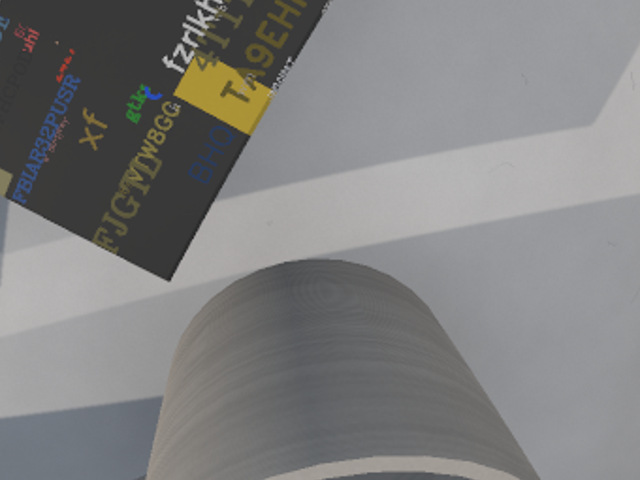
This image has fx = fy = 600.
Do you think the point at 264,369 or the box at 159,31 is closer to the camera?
box at 159,31
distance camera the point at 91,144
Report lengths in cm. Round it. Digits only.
10
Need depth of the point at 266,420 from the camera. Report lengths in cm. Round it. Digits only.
10
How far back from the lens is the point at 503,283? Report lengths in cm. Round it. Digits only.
18
